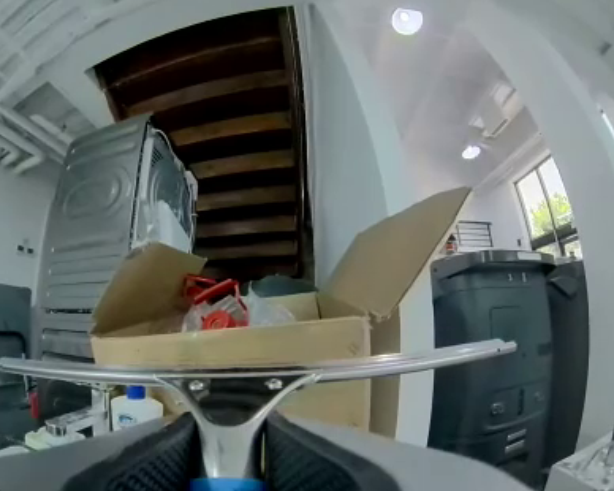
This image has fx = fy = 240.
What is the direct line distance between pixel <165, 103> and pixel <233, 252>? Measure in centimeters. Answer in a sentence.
Going straight from pixel <165, 103> to pixel <233, 252> covers 141.1 cm.
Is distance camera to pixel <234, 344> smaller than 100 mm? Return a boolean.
false
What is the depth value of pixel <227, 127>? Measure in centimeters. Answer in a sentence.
The z-distance from the camera to pixel <227, 127> is 157.9 cm.
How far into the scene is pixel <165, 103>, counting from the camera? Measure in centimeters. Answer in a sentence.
The distance between the lens and pixel <165, 103> is 137.8 cm.
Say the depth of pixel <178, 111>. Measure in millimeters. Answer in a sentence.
Pixel <178, 111> sits 1431 mm from the camera.
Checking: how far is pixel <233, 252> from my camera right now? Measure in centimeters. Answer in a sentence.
Pixel <233, 252> sits 226.6 cm from the camera.
